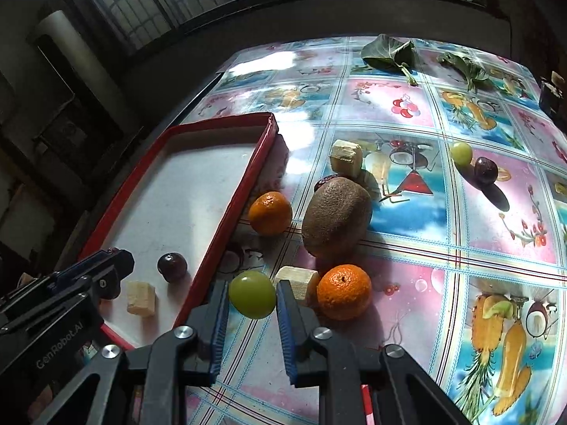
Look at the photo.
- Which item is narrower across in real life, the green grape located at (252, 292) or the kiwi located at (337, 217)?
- the green grape
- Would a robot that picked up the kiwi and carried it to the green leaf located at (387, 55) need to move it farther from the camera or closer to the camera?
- farther
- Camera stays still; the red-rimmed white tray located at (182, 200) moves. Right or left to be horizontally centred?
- right
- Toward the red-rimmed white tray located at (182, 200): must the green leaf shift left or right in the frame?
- left
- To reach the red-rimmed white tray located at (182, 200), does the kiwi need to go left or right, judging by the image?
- left
